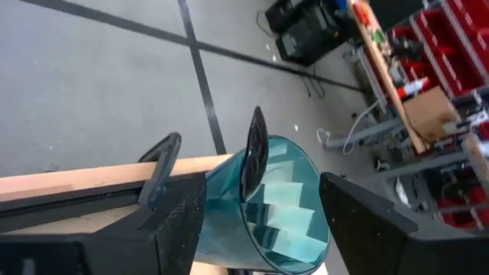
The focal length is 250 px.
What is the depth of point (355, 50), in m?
3.72
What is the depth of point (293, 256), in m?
0.16
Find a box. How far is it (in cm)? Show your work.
Pixel: (430, 110)
Endpoints: (421, 93), (443, 137)
Apparent size = √((443 − 421)² + (137 − 93)²) = 49 px
True size ≈ 35.3 cm
Depth = focal length × true size ÷ apparent size = 250 × 35.3 ÷ 49 = 180.1 cm
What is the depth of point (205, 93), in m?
1.57
